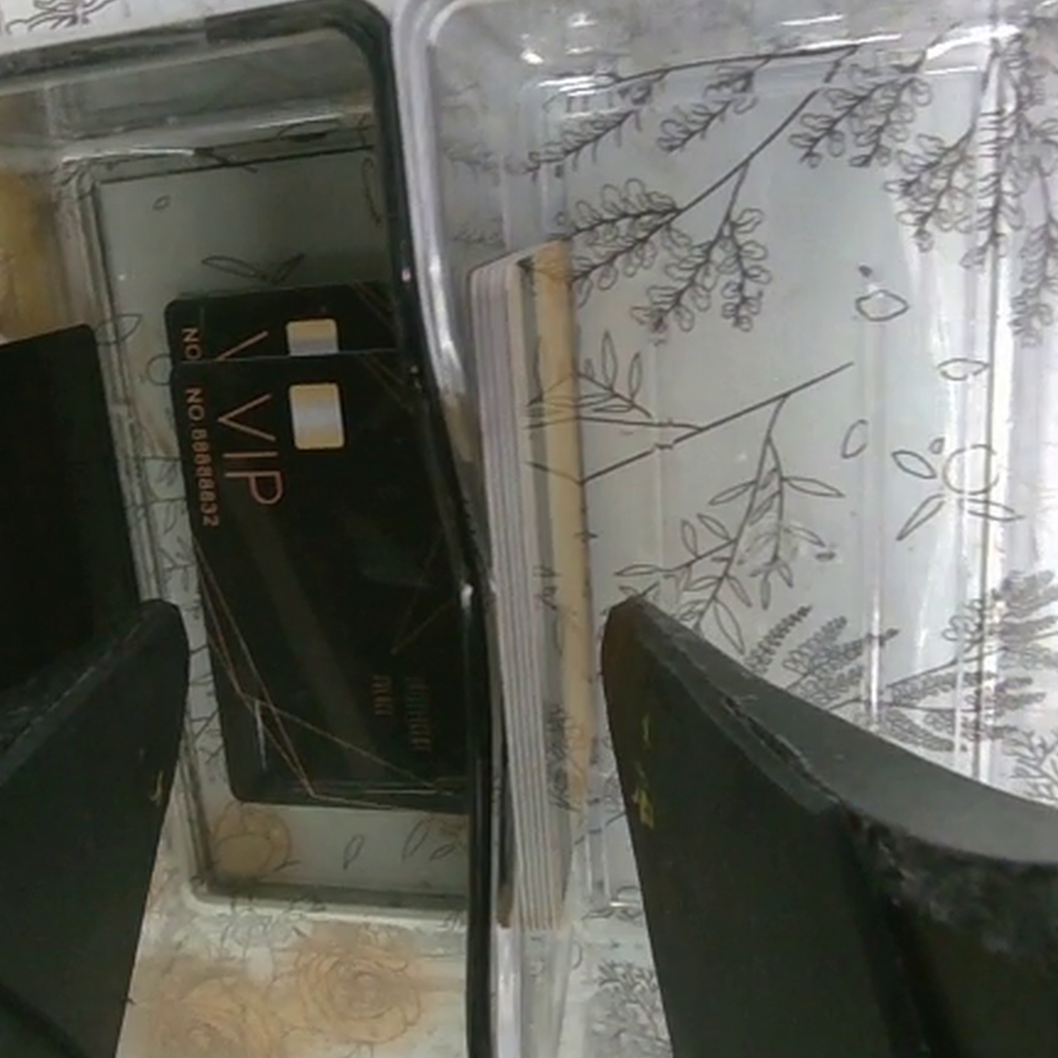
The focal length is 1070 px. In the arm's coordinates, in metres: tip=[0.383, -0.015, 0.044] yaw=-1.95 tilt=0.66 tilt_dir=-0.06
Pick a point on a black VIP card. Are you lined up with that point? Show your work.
Black VIP card: at (317, 531)
Where the gripper would land, going straight down: (442, 549)
Error right in the picture ≈ -0.022 m
Error up in the picture ≈ 0.002 m
Picture right, in the arm's axes = (cos(yaw), sin(yaw)) = (cos(-1.95), sin(-1.95)) = (-0.370, -0.929)
Picture up, in the arm's axes = (-sin(yaw), cos(yaw)) = (0.929, -0.370)
Move = error right * picture right + error up * picture up = -0.022 * (-0.370, -0.929) + 0.002 * (0.929, -0.370) = (0.010, 0.020) m
Target = tip + move = (0.383, -0.015) + (0.010, 0.020) = (0.393, 0.005) m
Length of the move = sqrt(0.010^2 + 0.020^2) = 0.022 m
Lined up (within 0.02 m)? 0.022 >= 0.02, so no
